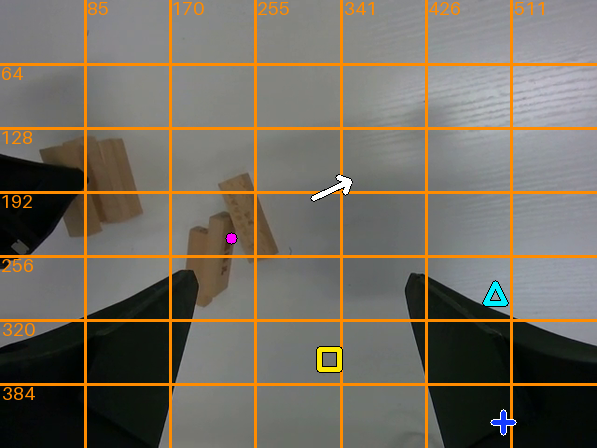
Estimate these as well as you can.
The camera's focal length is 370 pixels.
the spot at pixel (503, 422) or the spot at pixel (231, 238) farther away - The spot at pixel (231, 238)
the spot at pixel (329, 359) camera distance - 13.3 in
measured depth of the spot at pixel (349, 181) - 11.5 in
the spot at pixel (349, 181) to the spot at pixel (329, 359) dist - 6.5 in
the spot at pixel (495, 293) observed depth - 11.0 in
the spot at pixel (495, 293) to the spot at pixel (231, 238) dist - 8.7 in
